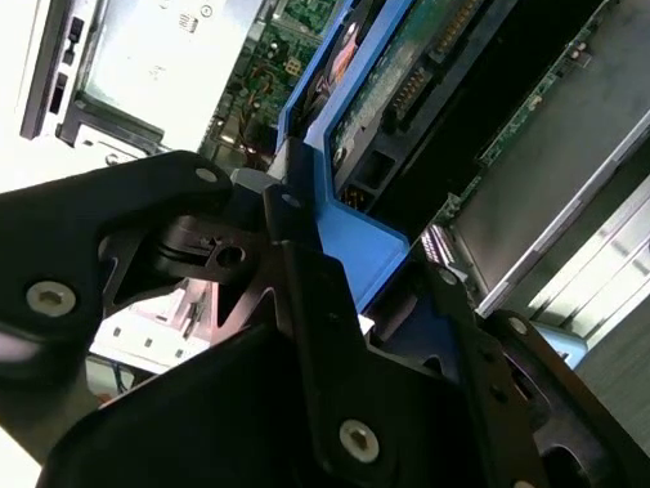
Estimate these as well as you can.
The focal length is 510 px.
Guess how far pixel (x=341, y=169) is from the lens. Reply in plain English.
138 mm, roughly.
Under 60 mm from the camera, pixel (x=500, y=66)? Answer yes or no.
No.
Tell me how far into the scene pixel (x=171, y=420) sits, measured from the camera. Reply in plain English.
Maybe 64 mm.
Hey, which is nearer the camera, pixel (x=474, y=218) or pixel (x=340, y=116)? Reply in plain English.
Pretty sure it's pixel (x=340, y=116).
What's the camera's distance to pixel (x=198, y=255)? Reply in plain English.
Roughly 103 mm.
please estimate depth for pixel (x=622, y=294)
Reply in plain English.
Close to 598 mm.
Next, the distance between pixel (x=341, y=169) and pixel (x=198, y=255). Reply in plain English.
It comes to 52 mm.
